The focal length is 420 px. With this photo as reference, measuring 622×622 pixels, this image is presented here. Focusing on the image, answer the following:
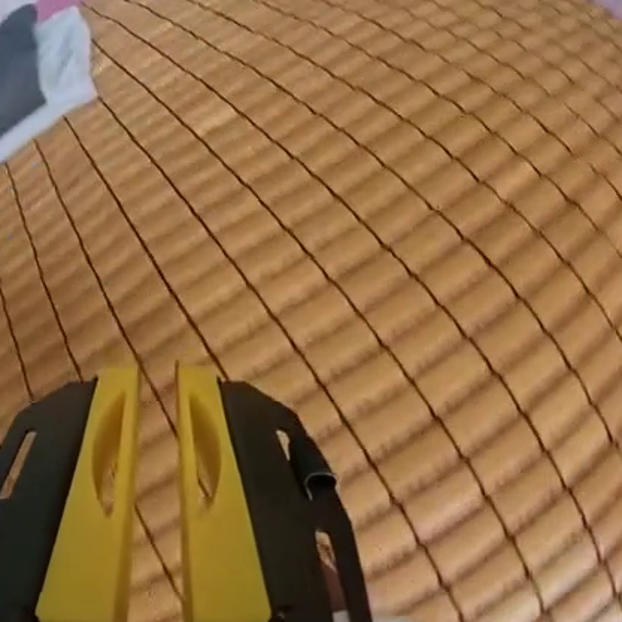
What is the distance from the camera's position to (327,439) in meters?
0.202

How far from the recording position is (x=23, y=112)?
0.312 m

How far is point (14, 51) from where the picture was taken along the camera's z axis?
1.183ft

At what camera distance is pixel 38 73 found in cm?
33.7

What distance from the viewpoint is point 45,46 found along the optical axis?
0.361 meters
